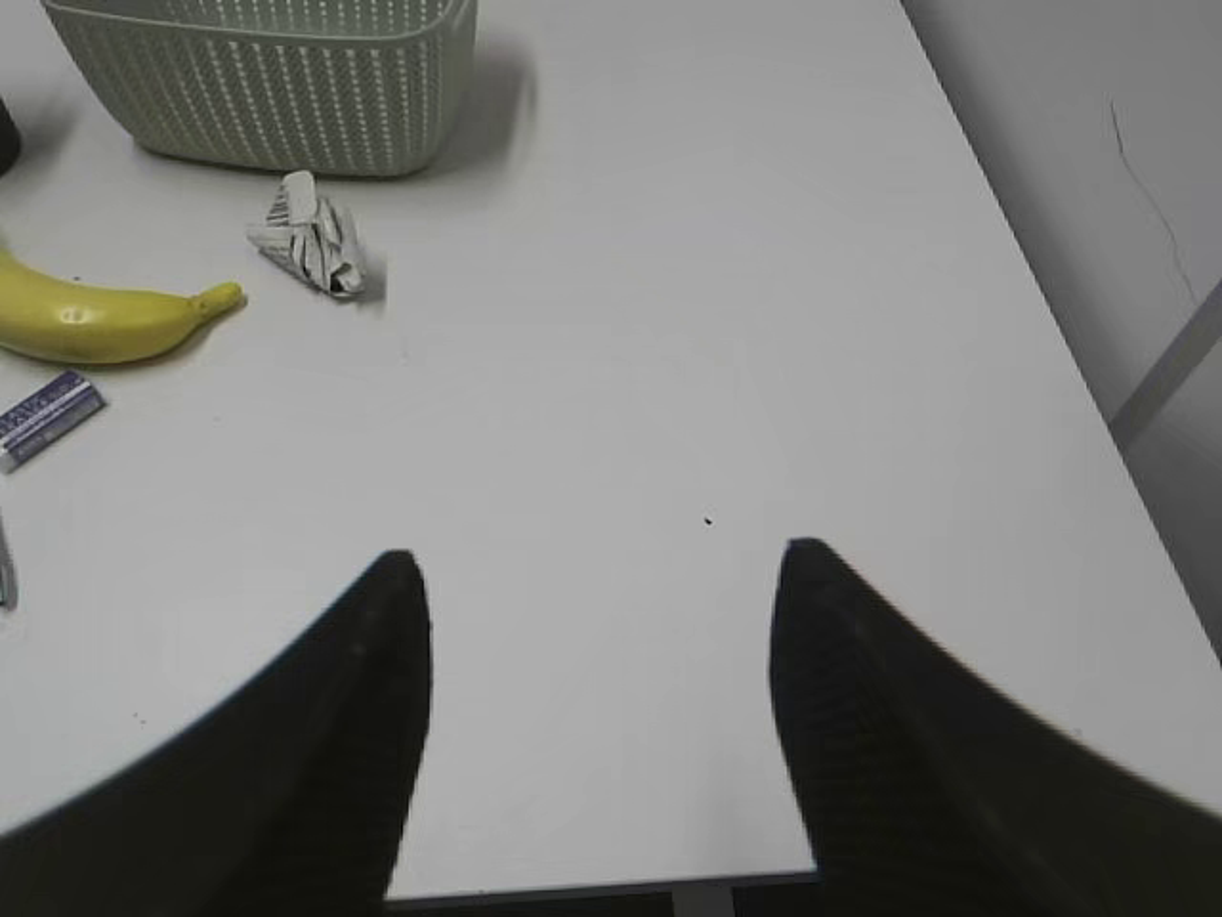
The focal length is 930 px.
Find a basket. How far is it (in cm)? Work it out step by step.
Pixel: (337, 86)
Edge pixels: (92, 87), (464, 87)
Size in pixels = 464 - 92 = 372 px
Actual size ≈ 18.3 cm
Distance = focal length × actual size / size in pixels = 930 × 18.3 / 372 = 45.8 cm
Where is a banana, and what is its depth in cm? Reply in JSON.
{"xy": [52, 319], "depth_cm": 39.9}
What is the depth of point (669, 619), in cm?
35.3
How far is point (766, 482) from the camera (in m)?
0.394
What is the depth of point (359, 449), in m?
0.397
